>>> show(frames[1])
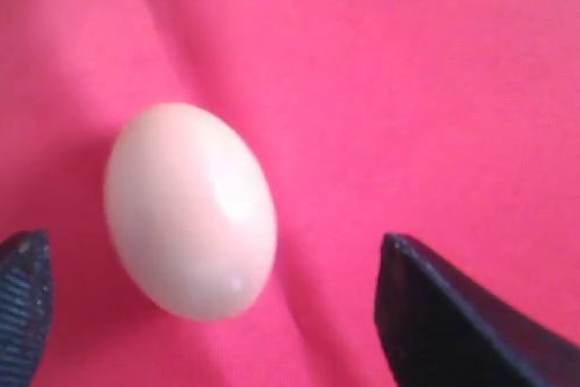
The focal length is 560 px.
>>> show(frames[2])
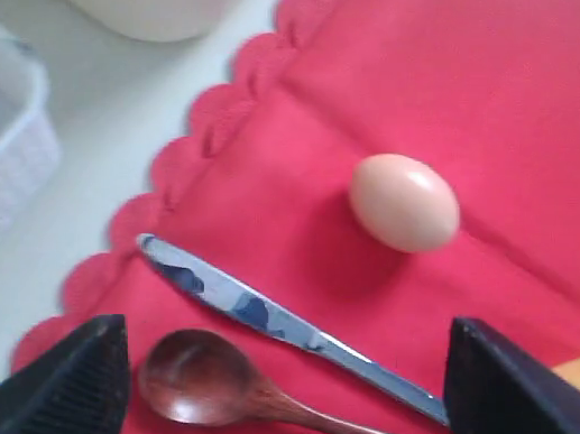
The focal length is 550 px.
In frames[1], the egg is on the left.
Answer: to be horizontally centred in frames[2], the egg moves left.
